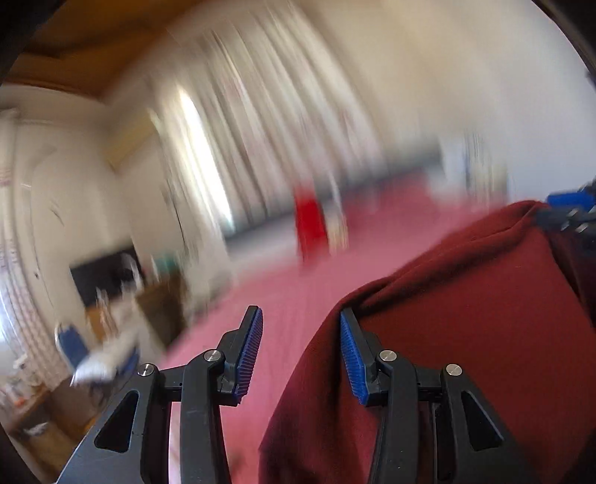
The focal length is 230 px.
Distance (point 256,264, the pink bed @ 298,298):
0.94 m
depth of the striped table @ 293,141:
Can't see any striped table
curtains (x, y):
260,112
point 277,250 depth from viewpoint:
1.76 m
